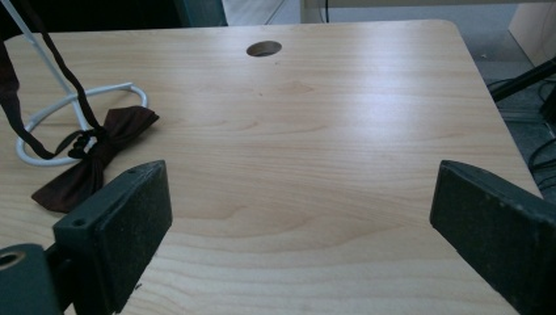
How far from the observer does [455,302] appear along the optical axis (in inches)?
5.96

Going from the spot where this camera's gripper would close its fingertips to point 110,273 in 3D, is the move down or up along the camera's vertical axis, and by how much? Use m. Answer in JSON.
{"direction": "down", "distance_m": 0.019}

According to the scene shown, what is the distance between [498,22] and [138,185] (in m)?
2.254

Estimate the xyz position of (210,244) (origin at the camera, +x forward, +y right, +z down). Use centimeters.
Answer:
(19.3, -4.5, 5.9)

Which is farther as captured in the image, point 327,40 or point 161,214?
point 327,40

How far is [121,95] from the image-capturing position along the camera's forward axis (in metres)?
0.347

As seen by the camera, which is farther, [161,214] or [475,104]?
[475,104]

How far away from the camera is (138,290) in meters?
0.176

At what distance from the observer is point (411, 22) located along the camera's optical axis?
1.281ft

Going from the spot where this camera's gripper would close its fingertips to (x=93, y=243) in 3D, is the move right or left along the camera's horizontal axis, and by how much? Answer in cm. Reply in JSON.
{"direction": "left", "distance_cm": 4.7}

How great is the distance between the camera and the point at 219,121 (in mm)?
287

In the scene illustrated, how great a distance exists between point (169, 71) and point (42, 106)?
16.0cm

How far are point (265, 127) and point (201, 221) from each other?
108 millimetres

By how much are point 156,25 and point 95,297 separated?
1612 millimetres

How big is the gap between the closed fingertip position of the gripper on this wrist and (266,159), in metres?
0.131

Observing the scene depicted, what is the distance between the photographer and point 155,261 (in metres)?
0.188

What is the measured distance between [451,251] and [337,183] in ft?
0.274

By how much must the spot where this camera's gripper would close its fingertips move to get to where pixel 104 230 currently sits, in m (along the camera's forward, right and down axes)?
(-0.052, -0.046, 0.009)

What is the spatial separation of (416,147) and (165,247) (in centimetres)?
20.5

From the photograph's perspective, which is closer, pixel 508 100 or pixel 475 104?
pixel 475 104

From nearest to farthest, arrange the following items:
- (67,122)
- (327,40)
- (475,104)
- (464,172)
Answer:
(464,172) < (475,104) < (67,122) < (327,40)

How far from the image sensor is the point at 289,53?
1.219 ft

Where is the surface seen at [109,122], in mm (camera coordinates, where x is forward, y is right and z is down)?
(275, -163, -33)

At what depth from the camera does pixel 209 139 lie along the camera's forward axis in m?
0.269

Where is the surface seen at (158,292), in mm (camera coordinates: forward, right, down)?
(174, -73, 83)

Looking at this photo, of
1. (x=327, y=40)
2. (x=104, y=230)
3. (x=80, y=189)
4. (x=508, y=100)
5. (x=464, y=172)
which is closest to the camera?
(x=104, y=230)

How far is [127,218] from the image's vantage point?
70 millimetres
